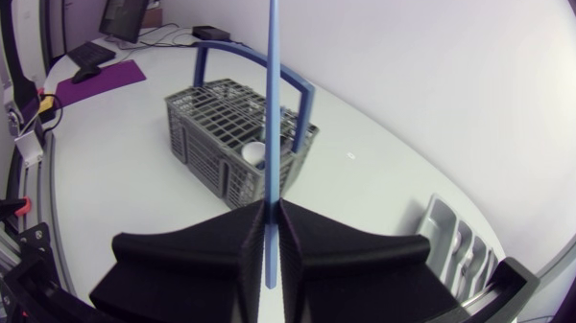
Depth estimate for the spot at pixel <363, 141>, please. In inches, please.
23.2 inches.
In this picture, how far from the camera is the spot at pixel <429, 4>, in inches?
16.4 inches.
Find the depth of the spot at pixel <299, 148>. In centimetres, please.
28.4 centimetres.
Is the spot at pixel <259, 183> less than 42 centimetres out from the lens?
Yes.
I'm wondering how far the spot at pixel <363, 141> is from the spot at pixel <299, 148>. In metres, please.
0.367 metres.
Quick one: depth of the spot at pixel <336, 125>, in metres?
0.615 metres.
